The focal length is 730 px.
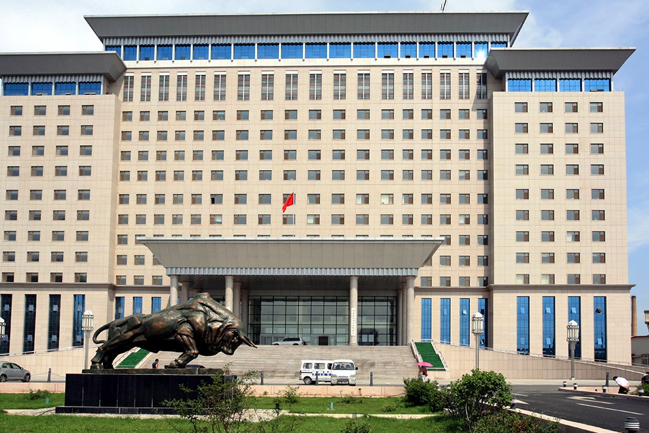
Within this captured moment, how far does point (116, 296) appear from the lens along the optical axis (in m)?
68.0

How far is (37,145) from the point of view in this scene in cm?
6807

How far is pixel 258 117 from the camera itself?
226ft

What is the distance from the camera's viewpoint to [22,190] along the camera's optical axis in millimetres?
67771

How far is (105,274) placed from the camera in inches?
2606

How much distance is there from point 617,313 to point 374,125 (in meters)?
27.3

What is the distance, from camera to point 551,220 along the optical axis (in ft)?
214

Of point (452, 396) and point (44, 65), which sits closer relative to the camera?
point (452, 396)

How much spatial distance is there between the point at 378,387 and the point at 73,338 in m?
39.4

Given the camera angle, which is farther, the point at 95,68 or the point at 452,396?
the point at 95,68

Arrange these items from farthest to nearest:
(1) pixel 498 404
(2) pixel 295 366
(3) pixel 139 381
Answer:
(2) pixel 295 366, (3) pixel 139 381, (1) pixel 498 404

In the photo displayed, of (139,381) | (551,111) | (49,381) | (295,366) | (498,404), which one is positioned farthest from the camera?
(551,111)

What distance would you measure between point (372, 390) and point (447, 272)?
3308 centimetres

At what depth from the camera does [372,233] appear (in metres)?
67.0

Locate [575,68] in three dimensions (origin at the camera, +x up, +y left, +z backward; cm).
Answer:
(1348, -2286, -6619)

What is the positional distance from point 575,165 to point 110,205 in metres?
42.4

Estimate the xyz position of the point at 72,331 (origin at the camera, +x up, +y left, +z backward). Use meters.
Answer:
(-10.32, 22.57, -65.78)

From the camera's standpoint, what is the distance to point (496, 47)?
68.0m

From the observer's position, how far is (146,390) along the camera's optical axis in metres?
25.9

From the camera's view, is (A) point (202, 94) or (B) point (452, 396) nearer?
(B) point (452, 396)

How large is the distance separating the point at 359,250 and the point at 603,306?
23.3 m

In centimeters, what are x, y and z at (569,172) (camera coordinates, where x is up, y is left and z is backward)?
(398, -2211, -6573)

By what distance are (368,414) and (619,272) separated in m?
45.3
